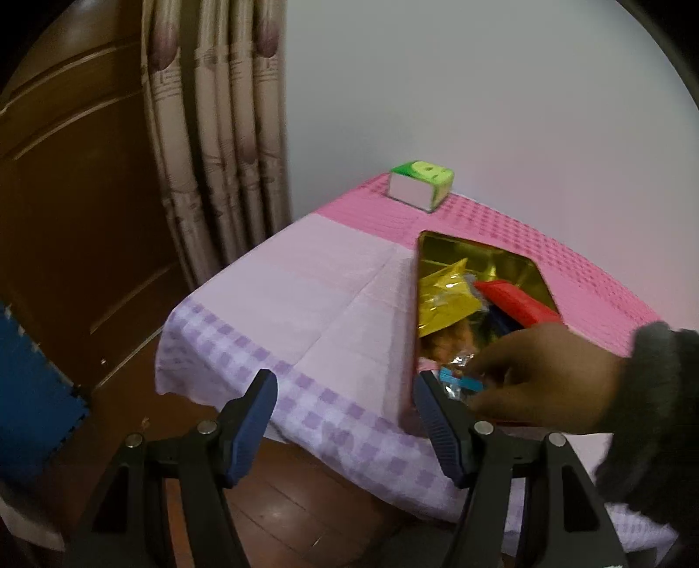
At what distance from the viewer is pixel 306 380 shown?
0.226 meters

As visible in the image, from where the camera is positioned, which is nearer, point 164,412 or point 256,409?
point 256,409

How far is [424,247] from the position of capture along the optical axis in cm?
33.6

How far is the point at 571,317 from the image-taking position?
301 mm

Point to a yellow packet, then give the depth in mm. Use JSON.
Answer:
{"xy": [444, 293], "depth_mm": 243}

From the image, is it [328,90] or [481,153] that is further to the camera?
[328,90]

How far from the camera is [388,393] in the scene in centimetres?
22.3

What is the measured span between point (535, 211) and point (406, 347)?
1.618ft

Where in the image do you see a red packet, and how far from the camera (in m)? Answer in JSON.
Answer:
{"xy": [515, 302], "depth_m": 0.238}

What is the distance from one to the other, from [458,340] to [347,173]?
62.5cm

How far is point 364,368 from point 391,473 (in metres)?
0.098

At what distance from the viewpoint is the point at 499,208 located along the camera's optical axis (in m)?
0.521

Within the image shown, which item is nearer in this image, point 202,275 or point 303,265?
point 303,265

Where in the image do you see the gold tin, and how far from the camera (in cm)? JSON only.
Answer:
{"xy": [481, 257], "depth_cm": 32.9}

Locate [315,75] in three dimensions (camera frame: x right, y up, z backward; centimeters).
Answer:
(-7.9, 61.3, -53.8)

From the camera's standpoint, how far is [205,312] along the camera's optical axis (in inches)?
10.59

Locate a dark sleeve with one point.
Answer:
[655,393]

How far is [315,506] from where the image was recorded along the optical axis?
534 mm

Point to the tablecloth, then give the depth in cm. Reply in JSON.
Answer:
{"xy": [305, 296], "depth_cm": 29.8}

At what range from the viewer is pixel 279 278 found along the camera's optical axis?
31.7cm

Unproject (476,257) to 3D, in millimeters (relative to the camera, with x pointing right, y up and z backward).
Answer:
(179, 59, -330)

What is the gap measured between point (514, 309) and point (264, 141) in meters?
0.785

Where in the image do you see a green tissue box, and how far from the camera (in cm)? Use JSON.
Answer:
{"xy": [420, 183], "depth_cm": 44.1}
